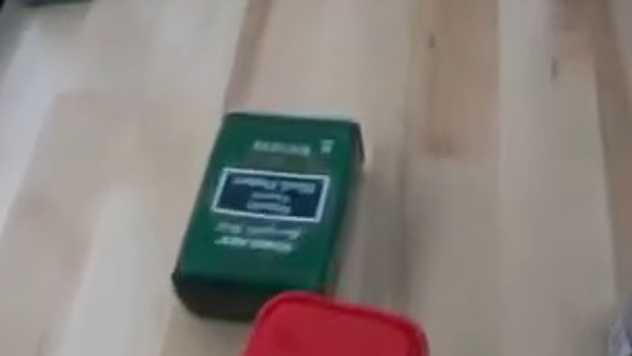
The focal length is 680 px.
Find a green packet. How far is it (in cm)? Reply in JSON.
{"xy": [267, 217], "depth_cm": 25.4}
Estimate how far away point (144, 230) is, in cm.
29.2
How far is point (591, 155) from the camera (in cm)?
29.2
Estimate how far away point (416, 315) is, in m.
0.26
